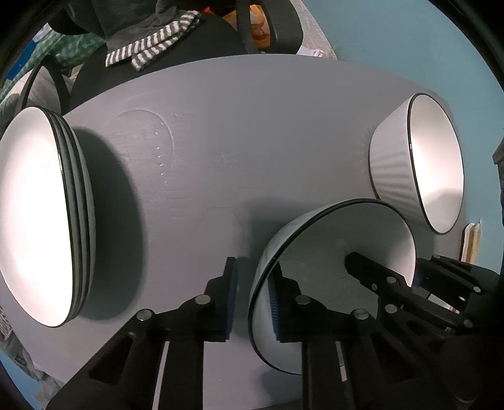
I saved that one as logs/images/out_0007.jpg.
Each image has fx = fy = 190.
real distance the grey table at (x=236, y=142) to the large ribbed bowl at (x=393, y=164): 0.107m
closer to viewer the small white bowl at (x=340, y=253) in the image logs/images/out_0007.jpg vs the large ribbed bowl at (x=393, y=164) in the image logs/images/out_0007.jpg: the large ribbed bowl
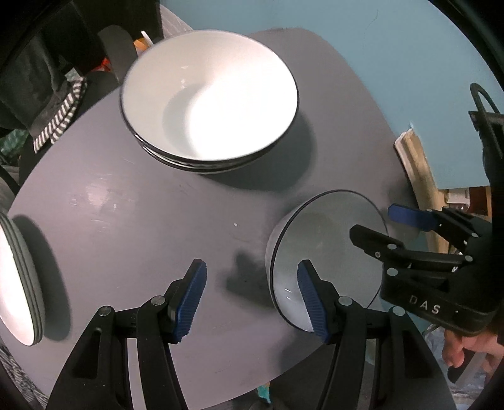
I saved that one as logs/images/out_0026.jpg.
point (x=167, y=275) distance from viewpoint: 0.146m
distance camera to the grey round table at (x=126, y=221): 0.140m
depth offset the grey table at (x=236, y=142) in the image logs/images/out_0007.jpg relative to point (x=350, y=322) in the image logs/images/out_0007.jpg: 0.058m
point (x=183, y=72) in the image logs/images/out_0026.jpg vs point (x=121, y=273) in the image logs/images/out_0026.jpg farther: point (x=121, y=273) in the image logs/images/out_0026.jpg
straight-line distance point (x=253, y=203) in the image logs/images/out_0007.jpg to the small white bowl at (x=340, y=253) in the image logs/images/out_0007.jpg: 0.073m
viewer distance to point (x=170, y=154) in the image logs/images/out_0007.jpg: 0.117m
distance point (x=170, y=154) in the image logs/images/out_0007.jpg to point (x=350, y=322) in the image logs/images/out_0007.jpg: 0.138m
